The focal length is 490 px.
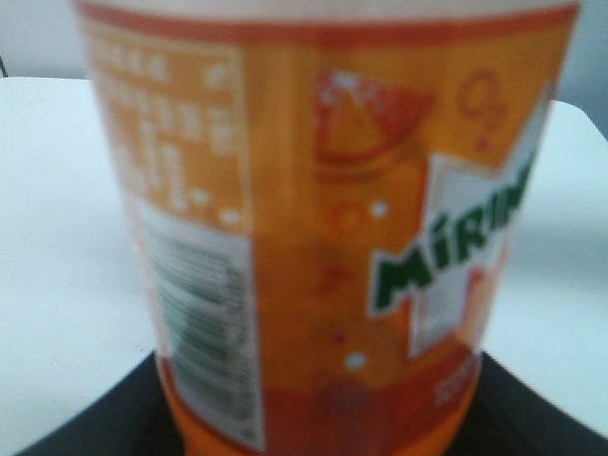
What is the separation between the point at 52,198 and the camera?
1.120 feet

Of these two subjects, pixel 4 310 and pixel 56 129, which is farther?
pixel 56 129

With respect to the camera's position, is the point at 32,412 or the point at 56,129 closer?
the point at 32,412

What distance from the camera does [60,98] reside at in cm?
48.6

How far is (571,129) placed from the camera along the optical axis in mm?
390

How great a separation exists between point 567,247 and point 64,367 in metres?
0.270

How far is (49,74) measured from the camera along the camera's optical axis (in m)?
0.559

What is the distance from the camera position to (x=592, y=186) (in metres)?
0.332

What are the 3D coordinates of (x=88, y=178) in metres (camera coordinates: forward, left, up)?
(0.362, 0.159, 0.037)

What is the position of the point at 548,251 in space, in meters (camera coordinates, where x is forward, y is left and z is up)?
(0.280, -0.138, -0.013)

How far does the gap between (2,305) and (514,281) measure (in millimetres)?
267

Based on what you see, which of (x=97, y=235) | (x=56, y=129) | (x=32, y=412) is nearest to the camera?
(x=32, y=412)

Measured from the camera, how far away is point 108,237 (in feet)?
0.999

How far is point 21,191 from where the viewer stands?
1.149 feet

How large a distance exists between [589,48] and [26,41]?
0.572 metres

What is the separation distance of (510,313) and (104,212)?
9.97 inches

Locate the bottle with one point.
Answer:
(323, 235)

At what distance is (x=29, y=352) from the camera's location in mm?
235
